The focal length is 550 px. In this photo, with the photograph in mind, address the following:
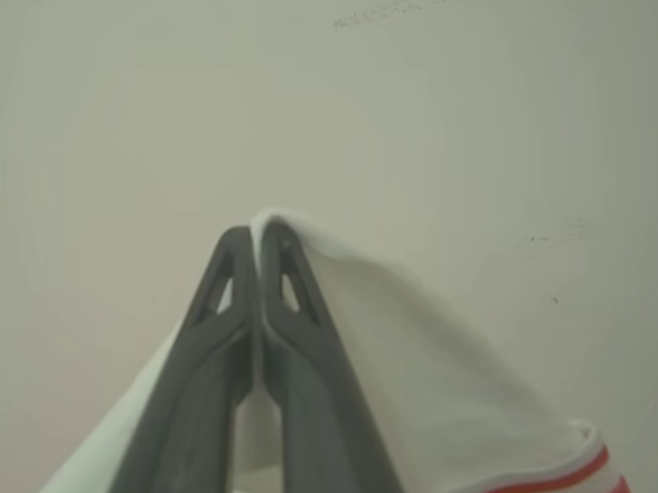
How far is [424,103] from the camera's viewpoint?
288 millimetres

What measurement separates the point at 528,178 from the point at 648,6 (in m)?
0.093

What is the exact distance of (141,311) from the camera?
1.056 ft

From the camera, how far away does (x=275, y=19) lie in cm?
28.4

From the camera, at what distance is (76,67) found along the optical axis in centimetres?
28.9

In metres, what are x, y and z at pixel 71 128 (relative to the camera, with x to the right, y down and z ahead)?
(-0.144, -0.067, 0.296)

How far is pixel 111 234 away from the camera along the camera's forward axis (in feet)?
1.011

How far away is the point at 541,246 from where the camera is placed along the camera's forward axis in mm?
297

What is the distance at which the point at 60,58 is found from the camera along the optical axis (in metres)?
0.288

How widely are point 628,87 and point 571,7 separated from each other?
1.84 inches

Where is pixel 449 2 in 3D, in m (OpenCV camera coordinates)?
(0.060, -0.122, 0.276)

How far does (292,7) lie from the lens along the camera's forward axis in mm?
283

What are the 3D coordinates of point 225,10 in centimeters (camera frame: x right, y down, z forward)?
(-5.4, -12.5, 28.3)

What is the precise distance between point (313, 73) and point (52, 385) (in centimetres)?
24.4

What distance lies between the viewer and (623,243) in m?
0.285

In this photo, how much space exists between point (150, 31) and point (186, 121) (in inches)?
2.00

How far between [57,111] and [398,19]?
0.192 metres

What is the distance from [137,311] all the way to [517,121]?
0.773ft
